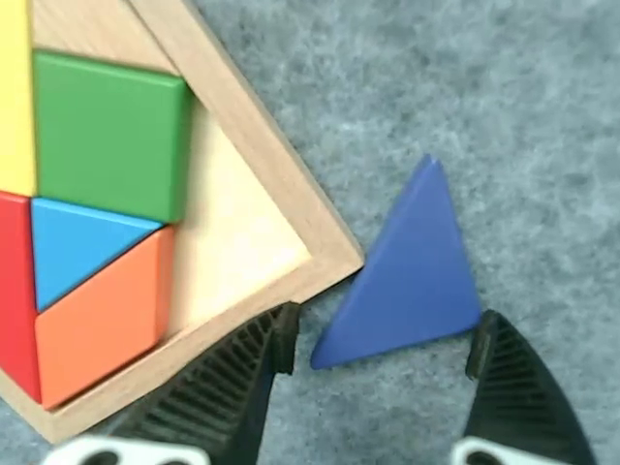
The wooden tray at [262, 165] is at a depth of 0.098 metres.
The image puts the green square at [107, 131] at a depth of 0.099 metres.
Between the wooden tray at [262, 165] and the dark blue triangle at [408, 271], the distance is 0.042 metres.
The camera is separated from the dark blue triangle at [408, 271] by 0.102 metres.
